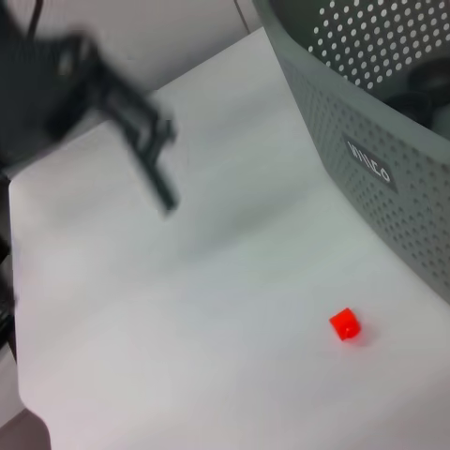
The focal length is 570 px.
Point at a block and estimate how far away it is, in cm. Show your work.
Position in the image: (344, 325)
Endpoints: (338, 312), (354, 336)
Size in pixels = sqrt((354 - 338)^2 + (336 - 312)^2) = 29 px
True size: about 1.8 cm
Depth = focal length * true size / size in pixels = 570 * 1.8 / 29 = 35.4 cm
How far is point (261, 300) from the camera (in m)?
0.43
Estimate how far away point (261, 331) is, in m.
0.41
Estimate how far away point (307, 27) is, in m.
0.45
